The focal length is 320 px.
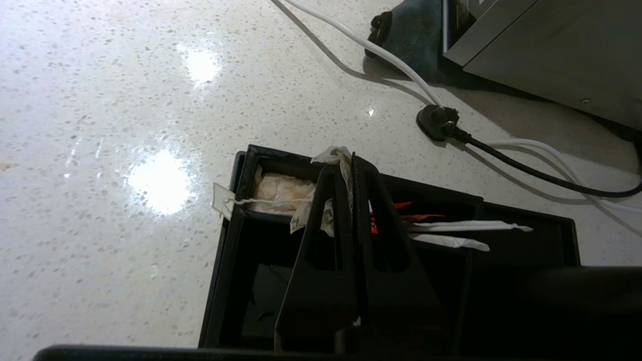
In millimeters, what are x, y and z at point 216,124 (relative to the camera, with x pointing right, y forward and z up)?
(-90, 275, 50)

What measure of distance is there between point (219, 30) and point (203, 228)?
0.588 feet

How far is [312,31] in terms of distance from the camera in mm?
329

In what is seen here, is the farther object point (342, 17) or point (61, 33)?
point (342, 17)

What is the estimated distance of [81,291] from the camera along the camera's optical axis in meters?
0.21

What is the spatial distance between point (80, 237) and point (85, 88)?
11.5 centimetres

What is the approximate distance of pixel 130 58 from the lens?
0.26m

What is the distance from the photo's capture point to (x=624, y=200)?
0.40 metres

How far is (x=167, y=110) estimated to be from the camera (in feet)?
0.86

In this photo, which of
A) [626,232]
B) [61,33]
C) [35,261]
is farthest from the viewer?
[626,232]

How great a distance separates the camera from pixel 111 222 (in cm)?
23.3

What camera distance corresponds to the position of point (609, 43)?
278 millimetres

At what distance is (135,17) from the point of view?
0.28m

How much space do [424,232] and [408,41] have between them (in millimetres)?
209

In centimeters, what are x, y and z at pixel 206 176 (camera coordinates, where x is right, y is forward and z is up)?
(-9.4, 26.1, 0.4)

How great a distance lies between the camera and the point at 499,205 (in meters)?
0.33

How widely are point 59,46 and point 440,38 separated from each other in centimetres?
34.8

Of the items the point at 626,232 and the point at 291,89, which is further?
the point at 626,232

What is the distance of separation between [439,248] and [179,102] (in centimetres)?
23.1

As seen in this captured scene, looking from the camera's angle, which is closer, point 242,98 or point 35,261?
point 35,261

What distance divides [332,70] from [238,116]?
0.11m

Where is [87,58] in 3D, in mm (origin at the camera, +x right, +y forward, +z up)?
(-187, 255, 98)

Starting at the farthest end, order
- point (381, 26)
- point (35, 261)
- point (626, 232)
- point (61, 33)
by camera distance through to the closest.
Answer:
point (626, 232), point (381, 26), point (61, 33), point (35, 261)
